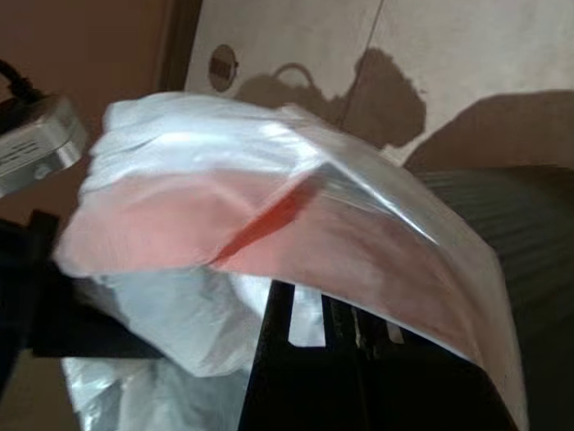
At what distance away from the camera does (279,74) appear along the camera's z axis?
53.9 centimetres

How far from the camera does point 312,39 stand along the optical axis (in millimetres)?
501

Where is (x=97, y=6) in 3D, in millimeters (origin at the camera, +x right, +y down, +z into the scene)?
(-236, -260, 659)

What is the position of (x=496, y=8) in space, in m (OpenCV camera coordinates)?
(0.151, -0.149, 0.373)

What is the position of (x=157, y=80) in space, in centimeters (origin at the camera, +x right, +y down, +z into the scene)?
(-18.3, -19.0, 74.7)

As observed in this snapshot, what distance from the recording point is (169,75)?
744 millimetres

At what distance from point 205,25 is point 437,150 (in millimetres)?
373

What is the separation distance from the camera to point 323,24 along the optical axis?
0.492 meters

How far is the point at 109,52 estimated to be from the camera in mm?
693

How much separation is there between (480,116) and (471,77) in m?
0.030

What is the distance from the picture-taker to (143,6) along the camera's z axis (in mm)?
687

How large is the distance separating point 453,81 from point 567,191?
0.127 metres

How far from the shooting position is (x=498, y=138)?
0.381 meters

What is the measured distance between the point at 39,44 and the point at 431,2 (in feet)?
1.566

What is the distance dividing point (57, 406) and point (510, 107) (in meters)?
0.993

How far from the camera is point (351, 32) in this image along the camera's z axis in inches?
18.33

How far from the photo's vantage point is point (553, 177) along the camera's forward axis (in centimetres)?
33.5

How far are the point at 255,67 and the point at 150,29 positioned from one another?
22.1 centimetres
